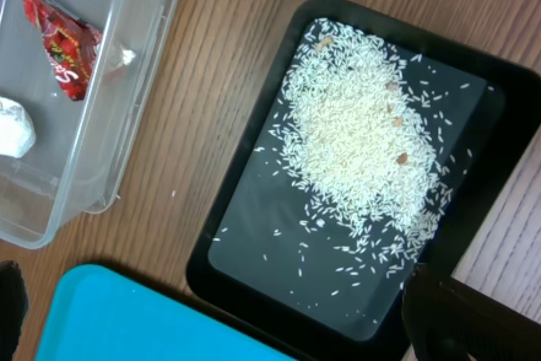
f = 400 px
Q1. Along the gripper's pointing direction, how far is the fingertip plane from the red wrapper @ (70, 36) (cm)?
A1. About 27.6 cm.

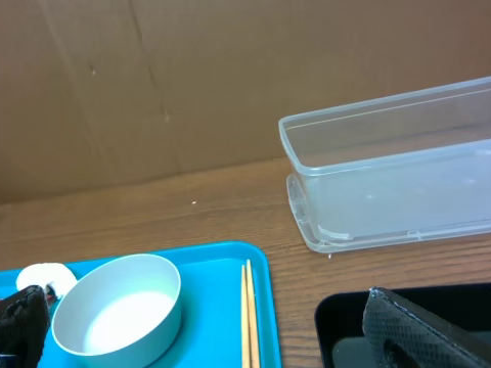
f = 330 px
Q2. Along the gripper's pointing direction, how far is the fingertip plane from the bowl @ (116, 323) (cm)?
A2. About 17.5 cm.

